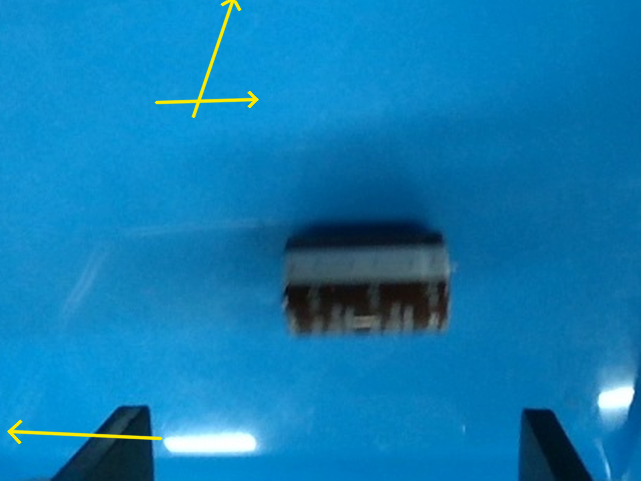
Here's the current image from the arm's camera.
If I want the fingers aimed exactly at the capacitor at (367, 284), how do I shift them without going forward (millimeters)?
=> The move is 8 mm right and 39 mm up.
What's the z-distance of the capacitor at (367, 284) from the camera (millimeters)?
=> Its depth is about 175 mm.
